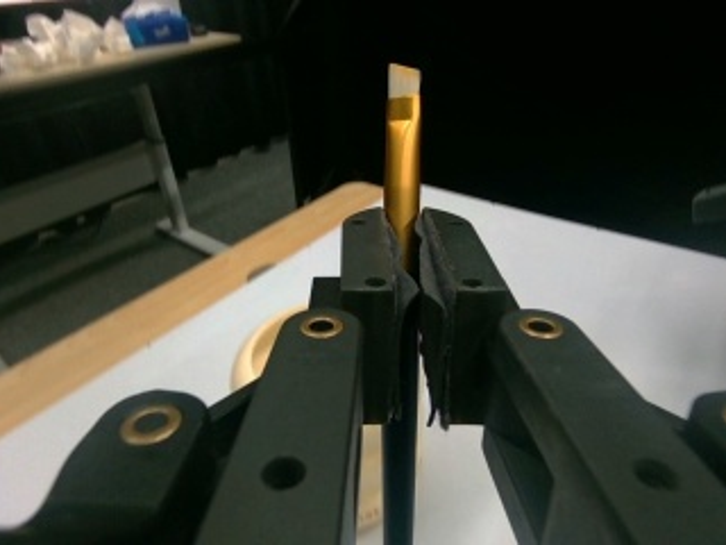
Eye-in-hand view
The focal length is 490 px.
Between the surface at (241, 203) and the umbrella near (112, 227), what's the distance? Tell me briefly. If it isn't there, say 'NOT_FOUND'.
NOT_FOUND
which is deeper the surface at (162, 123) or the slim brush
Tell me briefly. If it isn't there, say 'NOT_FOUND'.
That would be the surface at (162, 123).
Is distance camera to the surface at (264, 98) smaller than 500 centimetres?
Yep.
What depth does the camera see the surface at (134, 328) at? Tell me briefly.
Estimated at 47.1 centimetres.
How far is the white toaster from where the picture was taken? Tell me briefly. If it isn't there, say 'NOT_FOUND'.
NOT_FOUND
